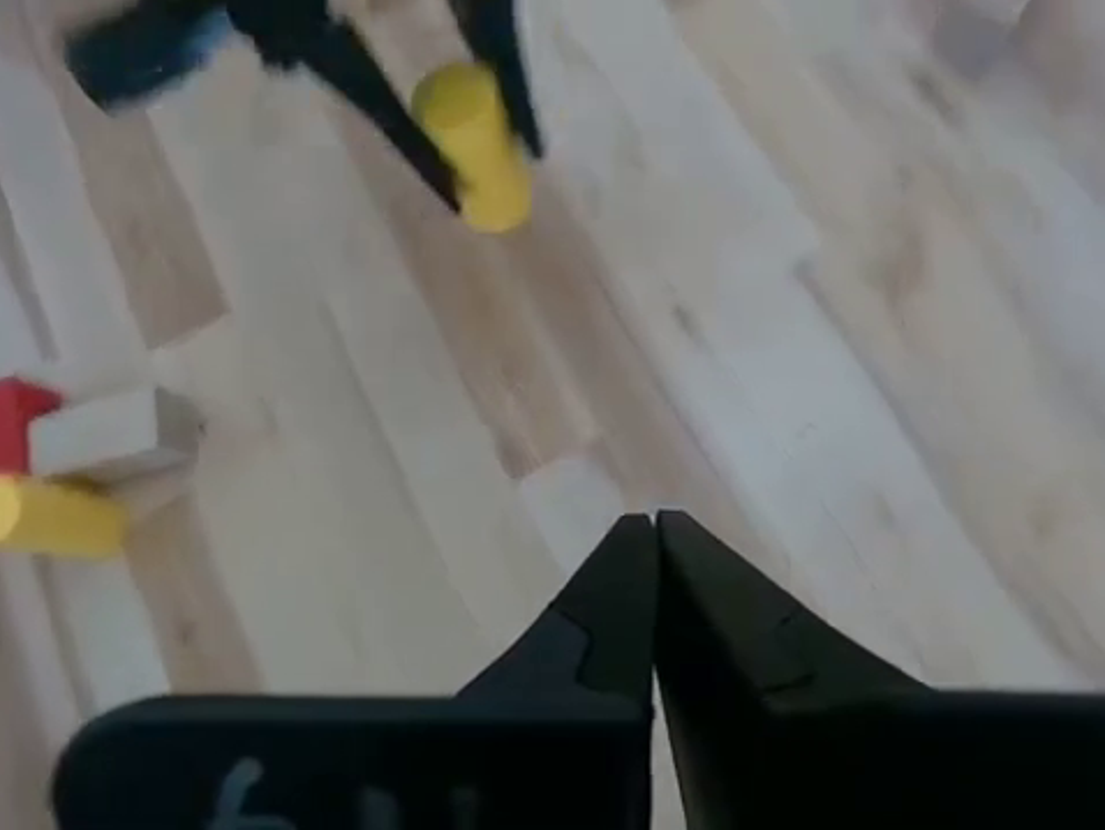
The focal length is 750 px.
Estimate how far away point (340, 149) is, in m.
0.384
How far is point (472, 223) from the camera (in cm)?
29.4
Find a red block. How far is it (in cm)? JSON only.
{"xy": [10, 401], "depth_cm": 33.7}
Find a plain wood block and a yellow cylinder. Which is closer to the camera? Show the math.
Plain wood block: at (123, 435), depth ≈ 32.7 cm
Yellow cylinder: at (17, 514), depth ≈ 29.0 cm
Depths: 29.0 < 32.7
Closer: yellow cylinder
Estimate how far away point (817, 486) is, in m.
0.313
